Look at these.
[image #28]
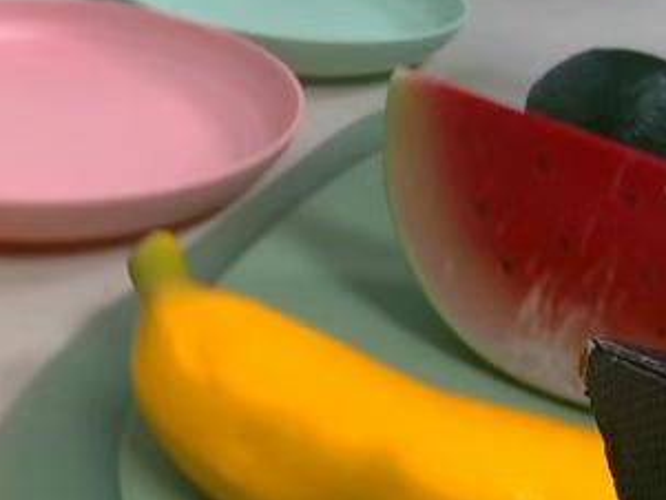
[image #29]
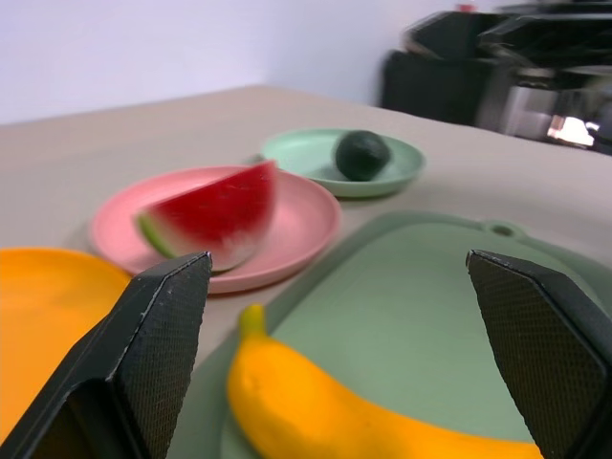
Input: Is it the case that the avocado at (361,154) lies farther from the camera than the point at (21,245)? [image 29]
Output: yes
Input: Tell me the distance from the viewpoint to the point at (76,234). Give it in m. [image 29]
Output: 0.309
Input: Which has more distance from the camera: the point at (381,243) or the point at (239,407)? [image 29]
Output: point at (381,243)
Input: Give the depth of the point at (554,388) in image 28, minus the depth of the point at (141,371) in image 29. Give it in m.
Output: 0.156
